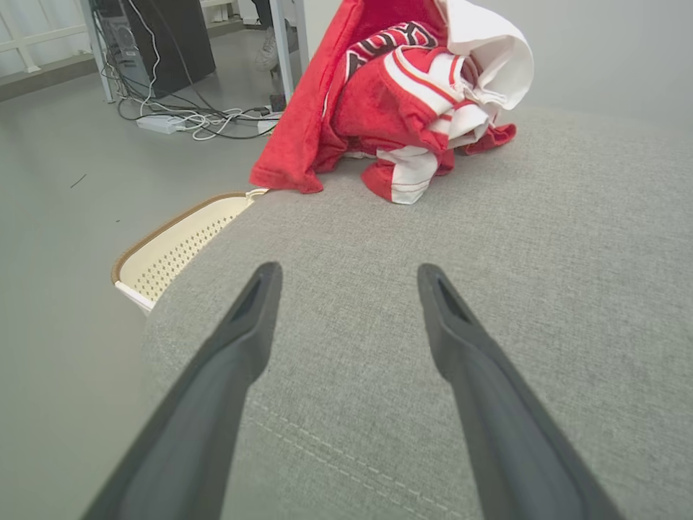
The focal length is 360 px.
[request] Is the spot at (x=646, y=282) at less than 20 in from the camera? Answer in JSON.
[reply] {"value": true}
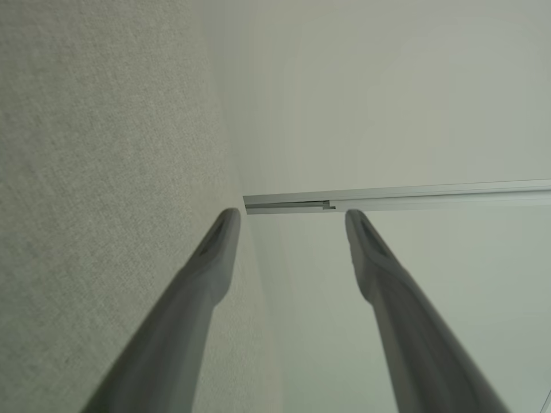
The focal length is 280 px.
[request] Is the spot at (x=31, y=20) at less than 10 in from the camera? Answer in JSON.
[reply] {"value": true}
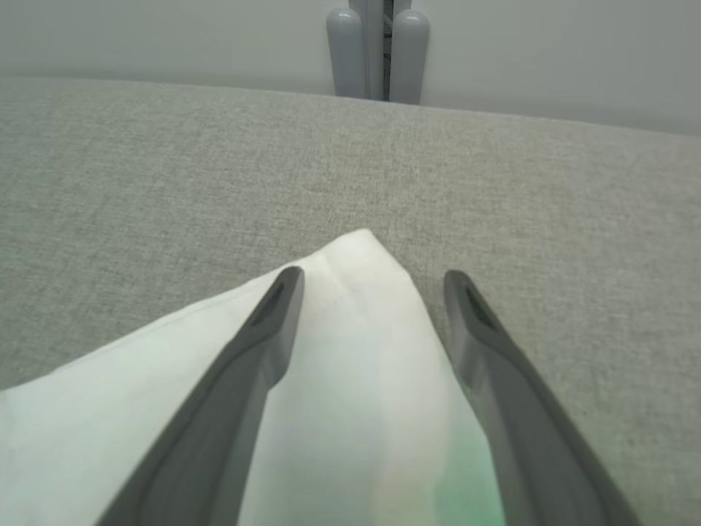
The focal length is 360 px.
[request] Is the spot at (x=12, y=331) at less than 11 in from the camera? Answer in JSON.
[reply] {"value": true}
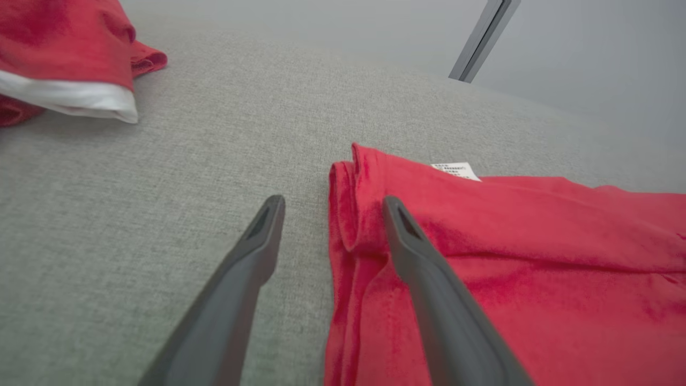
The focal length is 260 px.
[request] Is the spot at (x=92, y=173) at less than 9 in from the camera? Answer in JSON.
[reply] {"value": true}
